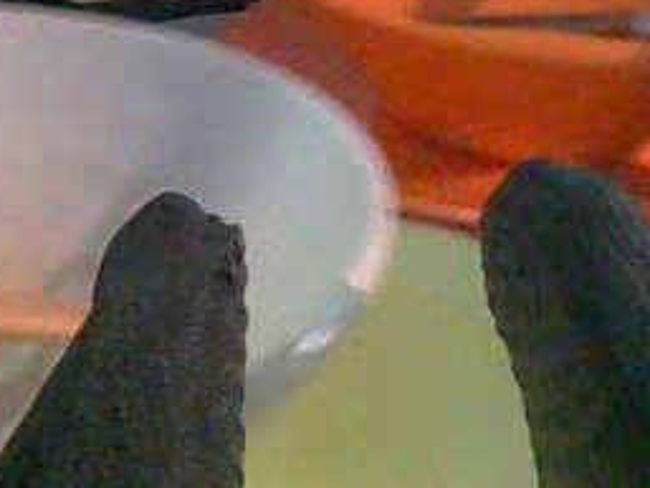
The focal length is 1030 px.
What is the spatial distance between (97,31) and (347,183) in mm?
75

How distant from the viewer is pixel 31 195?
0.208 meters

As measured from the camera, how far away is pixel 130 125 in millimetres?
208

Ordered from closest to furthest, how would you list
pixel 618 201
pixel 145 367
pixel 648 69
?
pixel 145 367 → pixel 618 201 → pixel 648 69

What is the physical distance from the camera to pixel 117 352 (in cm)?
7.2

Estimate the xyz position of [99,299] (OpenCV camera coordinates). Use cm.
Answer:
(-1.8, 0.4, 8.2)

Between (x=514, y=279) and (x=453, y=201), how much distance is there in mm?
212

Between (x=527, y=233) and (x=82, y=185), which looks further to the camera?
(x=82, y=185)

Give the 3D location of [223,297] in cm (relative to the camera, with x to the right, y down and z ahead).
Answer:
(-0.9, 0.4, 8.7)

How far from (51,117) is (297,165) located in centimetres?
6.0

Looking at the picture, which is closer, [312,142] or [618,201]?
[618,201]

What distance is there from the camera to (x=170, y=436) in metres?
0.068

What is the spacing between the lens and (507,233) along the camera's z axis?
96 mm

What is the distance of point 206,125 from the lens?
20.1 cm

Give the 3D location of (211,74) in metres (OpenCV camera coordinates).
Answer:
(-0.023, -0.034, 0.203)

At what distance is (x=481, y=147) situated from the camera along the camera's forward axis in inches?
12.45

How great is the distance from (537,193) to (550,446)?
0.025 metres

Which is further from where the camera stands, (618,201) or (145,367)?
(618,201)

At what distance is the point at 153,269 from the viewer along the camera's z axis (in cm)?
8.5

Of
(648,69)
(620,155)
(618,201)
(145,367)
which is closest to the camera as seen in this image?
(145,367)

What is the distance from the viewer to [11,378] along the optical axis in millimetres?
191

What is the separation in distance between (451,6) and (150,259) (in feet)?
1.043

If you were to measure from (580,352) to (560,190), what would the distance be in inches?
0.84
